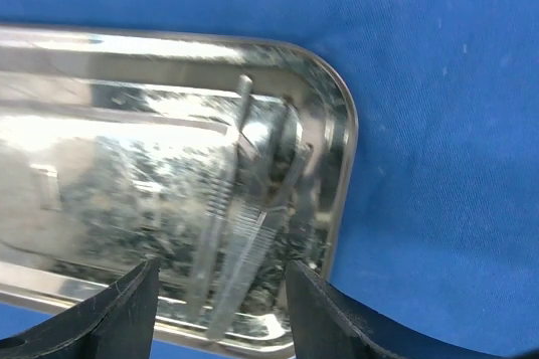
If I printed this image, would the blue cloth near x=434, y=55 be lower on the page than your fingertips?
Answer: No
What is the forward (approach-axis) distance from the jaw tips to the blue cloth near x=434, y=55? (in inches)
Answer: About 2.1 inches
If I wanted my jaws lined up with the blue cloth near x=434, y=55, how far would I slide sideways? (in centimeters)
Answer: Right 7.6 centimeters
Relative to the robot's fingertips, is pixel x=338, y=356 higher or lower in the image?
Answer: Lower
